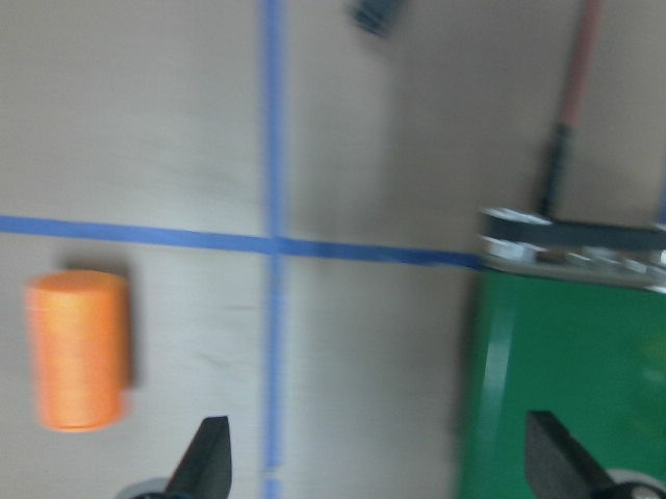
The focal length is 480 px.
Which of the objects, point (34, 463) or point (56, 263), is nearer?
point (56, 263)

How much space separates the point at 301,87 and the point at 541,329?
0.584ft

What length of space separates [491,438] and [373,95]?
19.1 centimetres

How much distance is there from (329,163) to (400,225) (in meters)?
0.055

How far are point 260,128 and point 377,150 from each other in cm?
6.8

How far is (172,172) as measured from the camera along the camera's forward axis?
27.7 centimetres

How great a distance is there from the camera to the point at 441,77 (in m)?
0.271

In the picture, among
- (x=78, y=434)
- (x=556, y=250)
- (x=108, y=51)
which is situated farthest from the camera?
(x=78, y=434)

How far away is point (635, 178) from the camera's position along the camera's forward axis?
28.8 centimetres

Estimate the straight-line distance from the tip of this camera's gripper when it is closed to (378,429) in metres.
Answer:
0.167

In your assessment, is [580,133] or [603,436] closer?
[603,436]

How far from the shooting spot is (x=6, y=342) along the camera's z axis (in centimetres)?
29.7

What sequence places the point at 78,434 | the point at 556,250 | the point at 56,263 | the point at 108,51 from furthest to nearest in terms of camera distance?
the point at 78,434 > the point at 56,263 > the point at 108,51 > the point at 556,250

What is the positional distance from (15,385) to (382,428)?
0.235m

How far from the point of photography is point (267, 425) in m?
0.314

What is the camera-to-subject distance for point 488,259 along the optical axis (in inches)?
8.71

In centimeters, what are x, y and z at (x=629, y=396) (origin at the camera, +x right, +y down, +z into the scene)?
(14.3, 7.1, 23.5)

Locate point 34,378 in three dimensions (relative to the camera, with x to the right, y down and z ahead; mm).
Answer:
(-189, 80, 302)

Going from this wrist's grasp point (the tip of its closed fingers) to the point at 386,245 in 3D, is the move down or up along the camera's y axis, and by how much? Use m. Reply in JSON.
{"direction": "up", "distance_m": 0.061}

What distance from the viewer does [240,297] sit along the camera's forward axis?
0.966 ft

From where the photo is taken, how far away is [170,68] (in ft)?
0.869

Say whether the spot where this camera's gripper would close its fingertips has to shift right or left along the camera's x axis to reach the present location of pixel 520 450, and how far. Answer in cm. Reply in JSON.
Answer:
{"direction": "right", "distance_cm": 7.9}

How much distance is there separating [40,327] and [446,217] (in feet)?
0.761

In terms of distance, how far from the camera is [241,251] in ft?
0.946

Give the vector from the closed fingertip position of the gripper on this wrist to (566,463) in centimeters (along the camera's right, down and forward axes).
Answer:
(4.4, -0.6, -4.3)

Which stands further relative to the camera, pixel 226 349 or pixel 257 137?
pixel 226 349

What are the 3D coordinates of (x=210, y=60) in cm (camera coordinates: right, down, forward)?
(-6.9, -10.5, 26.5)
